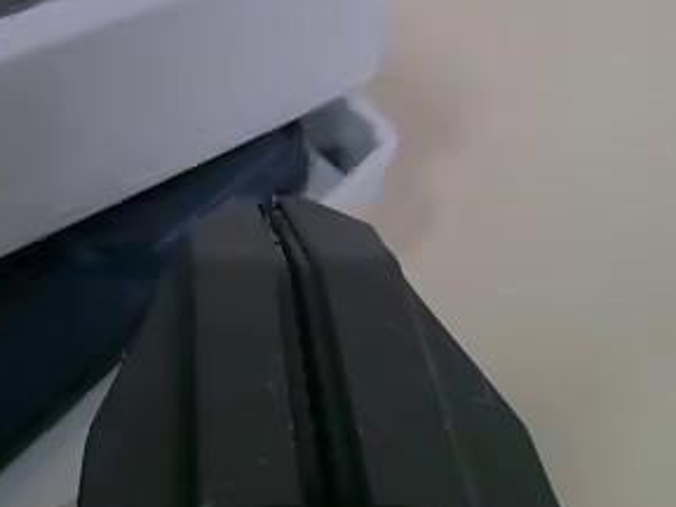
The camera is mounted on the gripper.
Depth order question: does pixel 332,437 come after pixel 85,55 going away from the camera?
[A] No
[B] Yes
A
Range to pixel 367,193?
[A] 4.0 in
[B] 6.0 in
B
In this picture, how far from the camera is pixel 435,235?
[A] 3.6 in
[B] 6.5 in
B
